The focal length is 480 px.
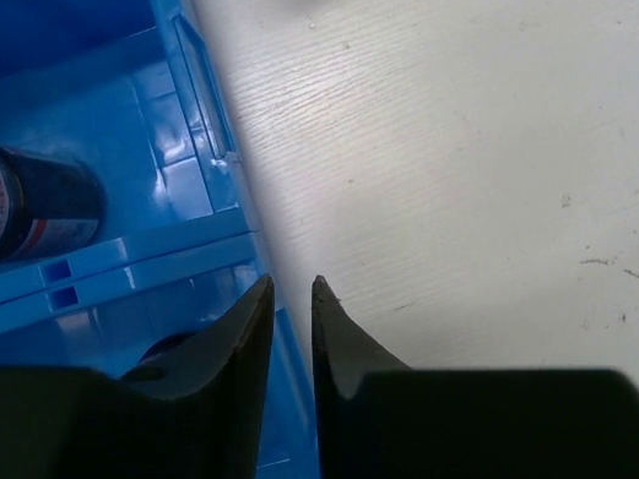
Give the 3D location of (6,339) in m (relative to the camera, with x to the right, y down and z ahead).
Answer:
(-0.200, 0.064, 0.302)

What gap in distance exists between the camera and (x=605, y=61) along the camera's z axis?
0.271 metres

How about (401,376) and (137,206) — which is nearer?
(401,376)

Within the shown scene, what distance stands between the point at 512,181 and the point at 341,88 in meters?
0.113

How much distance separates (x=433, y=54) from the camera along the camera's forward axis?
278mm

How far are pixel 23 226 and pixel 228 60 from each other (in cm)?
14.7

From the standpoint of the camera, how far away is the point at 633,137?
272mm

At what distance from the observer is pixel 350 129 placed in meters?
0.283

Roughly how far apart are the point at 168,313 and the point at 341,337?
22.1 centimetres

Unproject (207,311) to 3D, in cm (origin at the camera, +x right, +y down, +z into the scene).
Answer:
(-6.8, 4.4, 29.2)

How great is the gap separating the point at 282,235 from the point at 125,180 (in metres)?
0.103

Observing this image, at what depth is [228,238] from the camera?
0.224 m

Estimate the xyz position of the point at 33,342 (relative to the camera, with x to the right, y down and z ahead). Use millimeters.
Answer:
(-182, 66, 301)

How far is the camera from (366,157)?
11.16 inches

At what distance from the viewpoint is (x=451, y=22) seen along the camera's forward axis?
0.908 feet

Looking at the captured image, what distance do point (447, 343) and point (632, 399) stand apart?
261mm

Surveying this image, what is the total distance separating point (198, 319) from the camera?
11.52 inches

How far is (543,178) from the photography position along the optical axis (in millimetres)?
276

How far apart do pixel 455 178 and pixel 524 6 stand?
0.346 feet

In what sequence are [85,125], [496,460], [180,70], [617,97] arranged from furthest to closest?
[85,125] > [617,97] > [180,70] > [496,460]

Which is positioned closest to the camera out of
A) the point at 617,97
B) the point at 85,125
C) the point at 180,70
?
the point at 180,70

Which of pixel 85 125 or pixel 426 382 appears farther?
pixel 85 125
